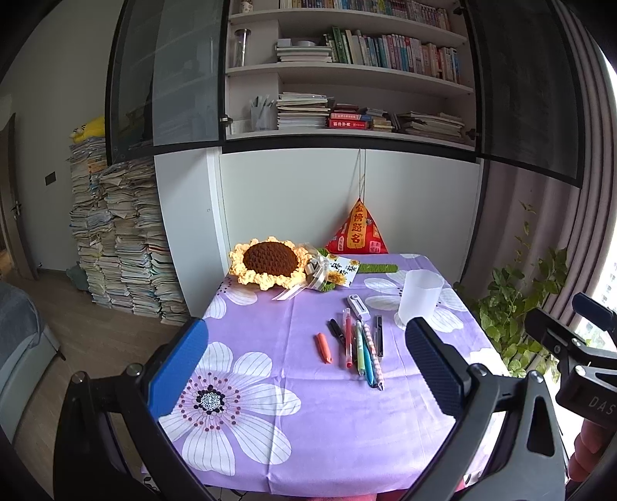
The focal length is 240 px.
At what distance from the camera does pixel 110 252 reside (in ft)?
3.12

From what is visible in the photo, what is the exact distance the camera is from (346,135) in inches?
29.06

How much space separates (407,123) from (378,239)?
0.56m

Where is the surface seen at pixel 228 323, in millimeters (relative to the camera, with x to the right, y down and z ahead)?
(-159, 141, 431)

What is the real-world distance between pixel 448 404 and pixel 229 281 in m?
0.56

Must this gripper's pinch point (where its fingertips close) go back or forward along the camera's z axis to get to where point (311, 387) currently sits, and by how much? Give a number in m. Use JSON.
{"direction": "forward", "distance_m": 0.177}

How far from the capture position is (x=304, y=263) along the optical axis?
56.2cm

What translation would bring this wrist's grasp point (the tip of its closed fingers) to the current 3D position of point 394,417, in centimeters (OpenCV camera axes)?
(11.6, 19.2, 12.0)

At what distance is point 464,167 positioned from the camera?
754 millimetres

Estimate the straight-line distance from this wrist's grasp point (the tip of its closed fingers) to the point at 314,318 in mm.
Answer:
334

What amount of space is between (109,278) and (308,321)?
4.278ft

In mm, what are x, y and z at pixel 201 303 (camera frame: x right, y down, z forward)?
(-475, 226, 950)

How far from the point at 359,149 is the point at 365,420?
76.5 cm

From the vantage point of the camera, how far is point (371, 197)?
0.82m

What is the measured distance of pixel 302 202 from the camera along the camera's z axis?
825mm

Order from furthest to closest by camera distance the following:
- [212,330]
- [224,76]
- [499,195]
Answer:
[499,195]
[224,76]
[212,330]

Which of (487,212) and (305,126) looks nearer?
(305,126)

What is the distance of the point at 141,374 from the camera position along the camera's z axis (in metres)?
0.06

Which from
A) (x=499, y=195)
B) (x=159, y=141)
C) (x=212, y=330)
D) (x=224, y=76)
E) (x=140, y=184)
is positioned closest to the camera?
(x=212, y=330)

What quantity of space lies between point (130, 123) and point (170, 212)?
0.62 meters

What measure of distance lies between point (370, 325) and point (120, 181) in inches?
44.40

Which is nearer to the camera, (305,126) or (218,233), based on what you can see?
(305,126)

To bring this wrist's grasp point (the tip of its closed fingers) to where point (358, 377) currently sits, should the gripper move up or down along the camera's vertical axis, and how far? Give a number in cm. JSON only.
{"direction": "down", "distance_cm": 15.7}

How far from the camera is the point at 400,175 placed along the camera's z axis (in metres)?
0.78

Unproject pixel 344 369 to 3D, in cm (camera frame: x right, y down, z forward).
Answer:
(5.4, 18.5, 33.7)

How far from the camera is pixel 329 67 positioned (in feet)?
2.12

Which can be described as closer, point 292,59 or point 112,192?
point 292,59
